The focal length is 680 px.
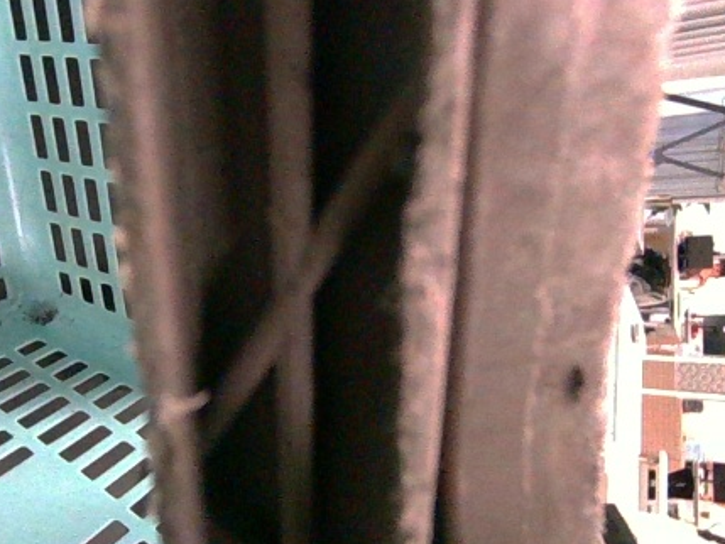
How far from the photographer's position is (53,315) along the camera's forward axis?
116mm

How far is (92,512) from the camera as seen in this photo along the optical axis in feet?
0.28

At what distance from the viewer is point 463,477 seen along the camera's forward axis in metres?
0.06

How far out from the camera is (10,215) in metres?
0.11

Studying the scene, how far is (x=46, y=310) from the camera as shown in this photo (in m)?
0.12

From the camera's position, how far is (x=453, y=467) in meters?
0.06
